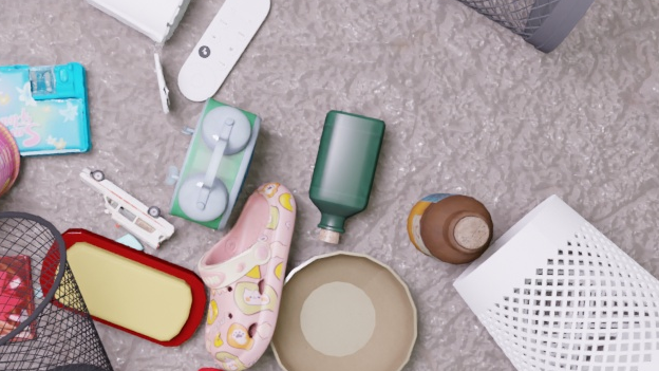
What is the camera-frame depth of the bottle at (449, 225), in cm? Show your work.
Edge pixels: (406, 228), (493, 228)
Actual size across the line of sight ≈ 8.5 cm
Apparent size = 493 - 406 = 87 px
Focal length ≈ 970 px
Distance = focal length * actual size / apparent size = 970 * 8.5 / 87 = 94.8 cm
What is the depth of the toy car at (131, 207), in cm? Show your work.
Edge pixels: (83, 168), (166, 240)
Actual size across the line of sight ≈ 11.4 cm
Apparent size = sqrt((166 - 83)^2 + (240 - 168)^2) = 110 px
Distance = focal length * actual size / apparent size = 970 * 11.4 / 110 = 100.5 cm
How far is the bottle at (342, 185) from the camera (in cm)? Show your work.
Edge pixels: (356, 114), (328, 243)
Actual size across the line of sight ≈ 13.4 cm
Apparent size = sqrt((356 - 328)^2 + (243 - 114)^2) = 132 px
Distance = focal length * actual size / apparent size = 970 * 13.4 / 132 = 98.5 cm
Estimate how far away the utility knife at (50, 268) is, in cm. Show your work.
Edge pixels: (41, 289), (141, 248)
Actual size across the line of sight ≈ 11.4 cm
Apparent size = sqrt((141 - 41)^2 + (289 - 248)^2) = 108 px
Distance = focal length * actual size / apparent size = 970 * 11.4 / 108 = 102.4 cm
